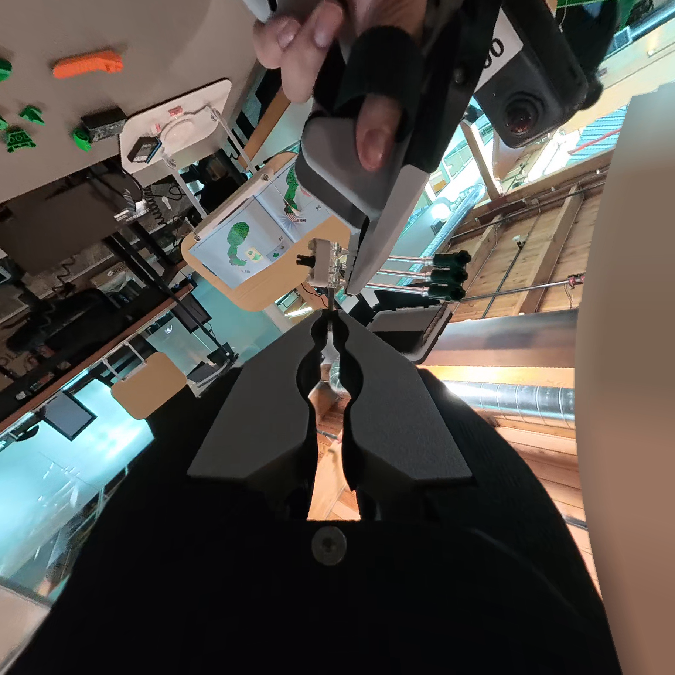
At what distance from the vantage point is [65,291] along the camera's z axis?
186.9 centimetres

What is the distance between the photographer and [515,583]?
1.81 inches

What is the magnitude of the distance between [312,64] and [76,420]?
107.25 inches

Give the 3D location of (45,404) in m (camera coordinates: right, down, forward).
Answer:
(-1.878, 0.429, 1.866)

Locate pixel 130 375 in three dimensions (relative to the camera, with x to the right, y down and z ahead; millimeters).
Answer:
(-1085, 202, 1527)

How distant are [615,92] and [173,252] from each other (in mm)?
6795

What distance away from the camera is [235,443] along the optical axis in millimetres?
71

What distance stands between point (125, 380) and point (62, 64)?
156.1 centimetres

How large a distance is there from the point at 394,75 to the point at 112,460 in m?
4.23

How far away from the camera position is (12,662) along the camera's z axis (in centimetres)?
261.5

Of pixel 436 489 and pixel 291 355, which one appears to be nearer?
pixel 436 489

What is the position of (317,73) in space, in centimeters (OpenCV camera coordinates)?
(-1.0, -12.1, 13.8)

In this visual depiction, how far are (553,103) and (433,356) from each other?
9.955ft

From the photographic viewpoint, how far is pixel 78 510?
3021mm

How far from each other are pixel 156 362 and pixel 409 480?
1.78 m

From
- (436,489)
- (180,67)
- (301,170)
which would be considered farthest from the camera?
(180,67)

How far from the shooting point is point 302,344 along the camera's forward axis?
107 mm

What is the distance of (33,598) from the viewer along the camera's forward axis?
2735 mm

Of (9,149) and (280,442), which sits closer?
(280,442)

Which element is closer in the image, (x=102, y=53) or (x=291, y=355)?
(x=291, y=355)

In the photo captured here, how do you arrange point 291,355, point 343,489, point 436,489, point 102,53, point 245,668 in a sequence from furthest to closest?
point 343,489
point 102,53
point 291,355
point 436,489
point 245,668

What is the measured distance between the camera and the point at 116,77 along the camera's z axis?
0.36 metres

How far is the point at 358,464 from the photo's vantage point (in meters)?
0.07
